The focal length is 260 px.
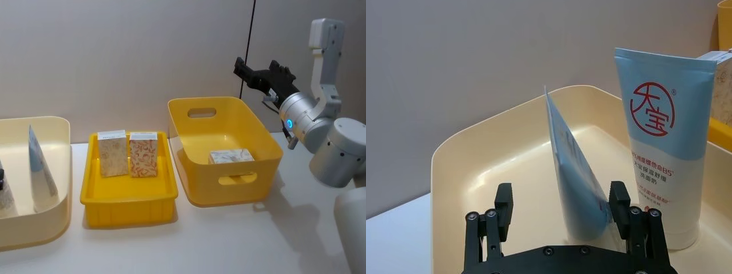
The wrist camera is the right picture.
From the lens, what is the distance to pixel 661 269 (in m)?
0.110

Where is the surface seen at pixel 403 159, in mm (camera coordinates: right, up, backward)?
(-213, -33, -383)

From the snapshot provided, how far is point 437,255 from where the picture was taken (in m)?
0.213

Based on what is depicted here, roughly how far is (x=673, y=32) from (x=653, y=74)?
1.078 feet

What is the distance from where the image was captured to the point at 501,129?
401mm

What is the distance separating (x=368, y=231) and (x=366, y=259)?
0.055 meters

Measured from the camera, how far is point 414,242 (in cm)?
33.6

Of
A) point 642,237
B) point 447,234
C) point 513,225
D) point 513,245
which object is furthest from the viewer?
point 513,225

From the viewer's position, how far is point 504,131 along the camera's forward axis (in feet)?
1.324

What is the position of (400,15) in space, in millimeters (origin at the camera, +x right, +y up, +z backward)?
(-174, 142, -309)

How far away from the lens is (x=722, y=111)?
318mm

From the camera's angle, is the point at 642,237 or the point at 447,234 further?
the point at 447,234

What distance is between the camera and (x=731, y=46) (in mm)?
427

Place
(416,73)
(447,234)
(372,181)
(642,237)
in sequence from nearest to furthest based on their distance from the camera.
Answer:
(642,237) → (447,234) → (416,73) → (372,181)

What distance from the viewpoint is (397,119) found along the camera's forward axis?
0.358 metres

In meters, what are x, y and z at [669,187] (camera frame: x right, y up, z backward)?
(0.088, -0.037, -0.189)

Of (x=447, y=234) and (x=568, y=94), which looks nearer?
(x=447, y=234)

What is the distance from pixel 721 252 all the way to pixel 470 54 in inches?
13.95

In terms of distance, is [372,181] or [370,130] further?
[372,181]

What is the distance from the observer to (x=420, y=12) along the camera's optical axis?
31.4 cm

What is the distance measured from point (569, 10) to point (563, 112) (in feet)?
0.483

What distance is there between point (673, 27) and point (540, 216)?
1.207 feet
